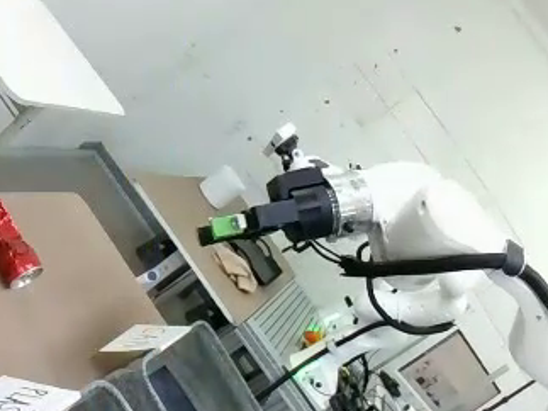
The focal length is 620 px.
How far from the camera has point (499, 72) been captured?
10.843ft

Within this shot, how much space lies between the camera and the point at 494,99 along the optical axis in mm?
3324

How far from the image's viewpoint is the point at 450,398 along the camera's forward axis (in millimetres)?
2750

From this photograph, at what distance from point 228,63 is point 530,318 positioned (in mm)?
3145

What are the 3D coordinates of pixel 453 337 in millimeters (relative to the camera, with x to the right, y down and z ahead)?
(847, 582, 2736)

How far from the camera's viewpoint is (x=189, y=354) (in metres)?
0.981

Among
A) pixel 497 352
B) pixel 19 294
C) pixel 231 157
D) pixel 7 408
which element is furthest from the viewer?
pixel 231 157

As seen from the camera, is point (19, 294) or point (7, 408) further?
point (19, 294)

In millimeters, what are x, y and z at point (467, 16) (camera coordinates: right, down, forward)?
(1121, -1087, 3311)

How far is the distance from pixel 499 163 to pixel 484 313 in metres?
0.845

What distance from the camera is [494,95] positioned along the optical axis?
3324 mm

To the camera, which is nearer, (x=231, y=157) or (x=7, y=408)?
(x=7, y=408)

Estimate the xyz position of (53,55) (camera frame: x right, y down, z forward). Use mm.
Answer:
(-592, -429, 1594)

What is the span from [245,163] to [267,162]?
0.134 meters

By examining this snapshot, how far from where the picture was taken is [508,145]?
3.330 m

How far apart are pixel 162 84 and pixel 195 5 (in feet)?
2.242

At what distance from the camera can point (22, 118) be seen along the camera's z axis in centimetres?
147.0

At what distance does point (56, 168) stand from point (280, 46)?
1467 millimetres

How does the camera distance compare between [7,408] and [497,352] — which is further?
[497,352]

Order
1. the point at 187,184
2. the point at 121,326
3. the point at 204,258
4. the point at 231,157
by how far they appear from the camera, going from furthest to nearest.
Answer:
1. the point at 231,157
2. the point at 187,184
3. the point at 204,258
4. the point at 121,326

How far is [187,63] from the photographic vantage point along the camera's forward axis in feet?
12.014

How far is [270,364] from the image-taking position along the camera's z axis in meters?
1.942

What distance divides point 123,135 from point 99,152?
19.2cm
